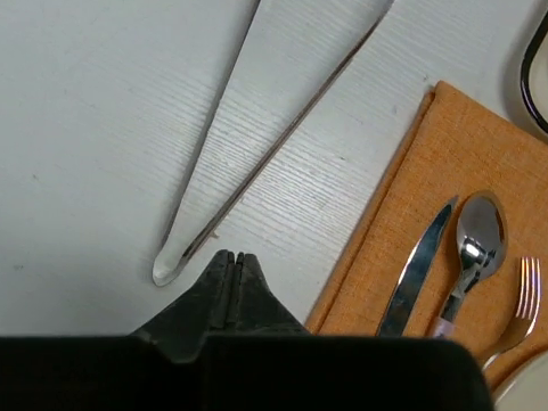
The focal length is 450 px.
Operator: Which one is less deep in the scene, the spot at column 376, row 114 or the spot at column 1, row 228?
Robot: The spot at column 1, row 228
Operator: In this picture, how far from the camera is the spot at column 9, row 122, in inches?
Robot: Roughly 10.4 inches
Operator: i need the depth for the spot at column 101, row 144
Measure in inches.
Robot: Roughly 10.9 inches
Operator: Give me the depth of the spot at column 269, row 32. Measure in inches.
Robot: Roughly 11.8 inches
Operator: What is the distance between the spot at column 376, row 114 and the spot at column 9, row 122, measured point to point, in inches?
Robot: Roughly 9.3 inches
